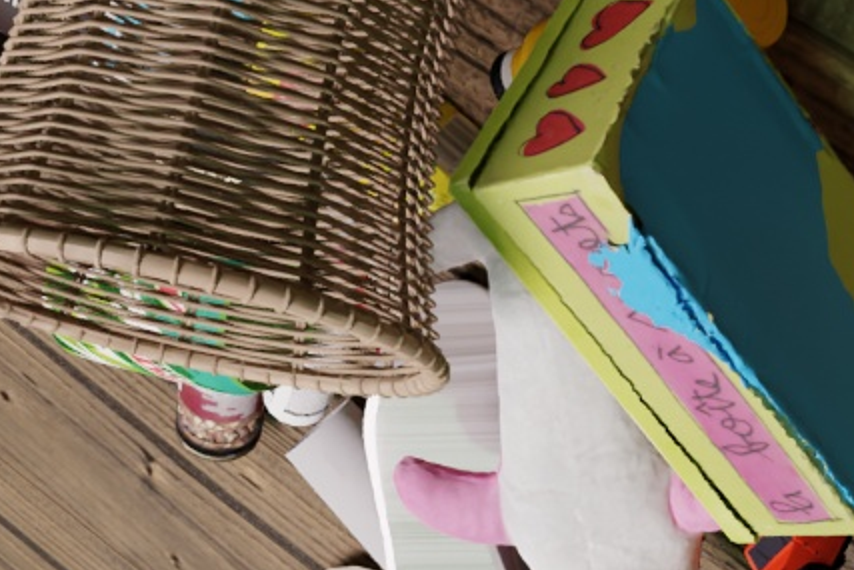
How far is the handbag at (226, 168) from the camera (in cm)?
100.5
